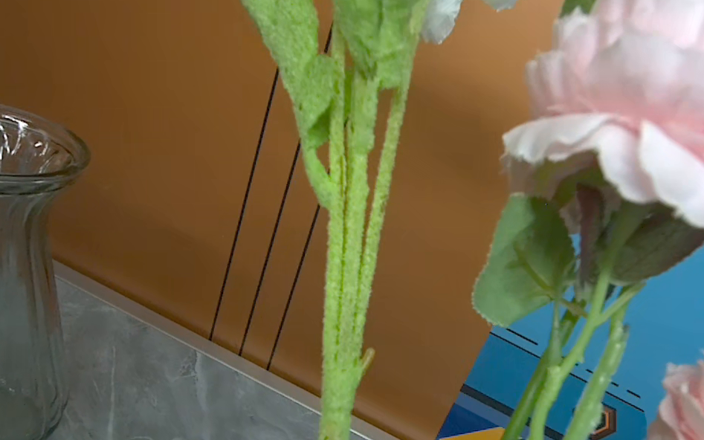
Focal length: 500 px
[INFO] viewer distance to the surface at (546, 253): 116 mm
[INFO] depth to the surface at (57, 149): 357 mm
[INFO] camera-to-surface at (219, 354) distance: 555 mm
